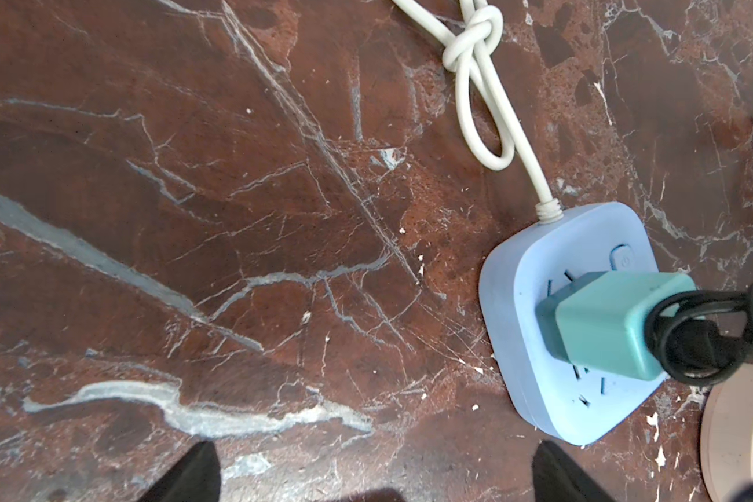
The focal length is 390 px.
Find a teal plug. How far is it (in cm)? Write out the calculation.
Position in the image: (592, 315)
Opposite edges: (600, 369), (621, 270)
Span in pixels = sqrt((621 - 600)^2 + (369 - 270)^2) = 101 px
Physical span ≈ 4.0 cm
Depth = focal length * physical span / span in pixels = 390 * 4.0 / 101 = 15.4 cm
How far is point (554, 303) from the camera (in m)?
0.17
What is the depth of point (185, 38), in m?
0.15
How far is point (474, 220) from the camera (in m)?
0.20
